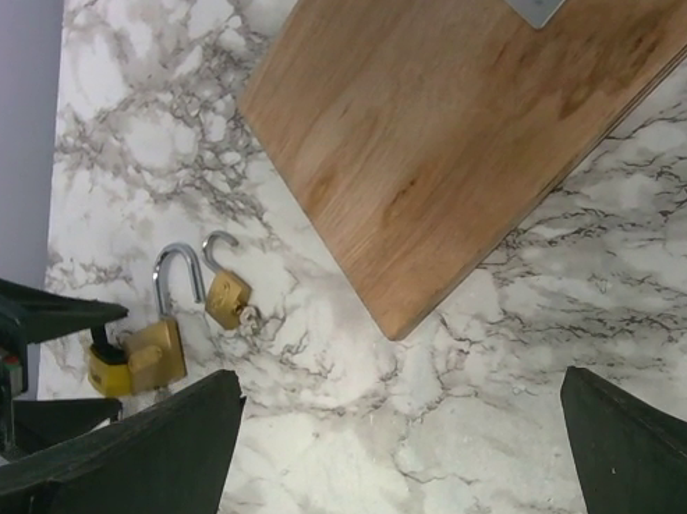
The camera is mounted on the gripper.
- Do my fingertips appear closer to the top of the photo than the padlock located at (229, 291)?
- No.
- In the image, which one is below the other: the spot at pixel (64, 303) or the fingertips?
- The fingertips.
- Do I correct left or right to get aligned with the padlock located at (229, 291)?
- Left.
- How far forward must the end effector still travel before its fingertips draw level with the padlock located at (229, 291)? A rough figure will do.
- 19 centimeters.
